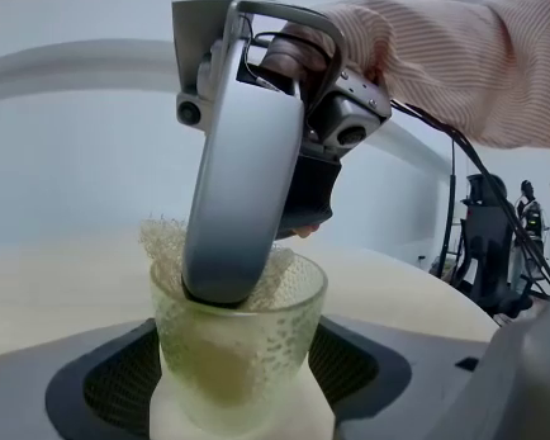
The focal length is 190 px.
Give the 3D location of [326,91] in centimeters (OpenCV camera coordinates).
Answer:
(3.1, -7.1, 9.7)

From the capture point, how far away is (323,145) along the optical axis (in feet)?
0.408

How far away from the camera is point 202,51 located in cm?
8.9

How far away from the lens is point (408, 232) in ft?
5.095

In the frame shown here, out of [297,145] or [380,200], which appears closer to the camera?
[297,145]

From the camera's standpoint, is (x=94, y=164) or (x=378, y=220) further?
(x=378, y=220)

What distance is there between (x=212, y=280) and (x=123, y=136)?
0.823 metres

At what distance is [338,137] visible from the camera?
0.377 ft

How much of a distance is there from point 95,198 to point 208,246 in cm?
81.5

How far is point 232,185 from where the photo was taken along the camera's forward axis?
53 millimetres

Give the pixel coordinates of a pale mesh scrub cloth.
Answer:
(165, 240)

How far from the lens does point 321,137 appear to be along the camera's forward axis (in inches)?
4.65

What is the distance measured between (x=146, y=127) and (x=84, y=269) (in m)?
0.620

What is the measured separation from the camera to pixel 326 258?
494mm

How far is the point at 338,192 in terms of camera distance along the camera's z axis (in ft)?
3.531

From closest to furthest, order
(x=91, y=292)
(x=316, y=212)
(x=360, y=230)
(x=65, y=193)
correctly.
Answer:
(x=316, y=212) < (x=91, y=292) < (x=65, y=193) < (x=360, y=230)

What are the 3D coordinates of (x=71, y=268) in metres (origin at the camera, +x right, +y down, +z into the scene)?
(-0.334, 0.082, 0.205)

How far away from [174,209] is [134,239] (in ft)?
0.967
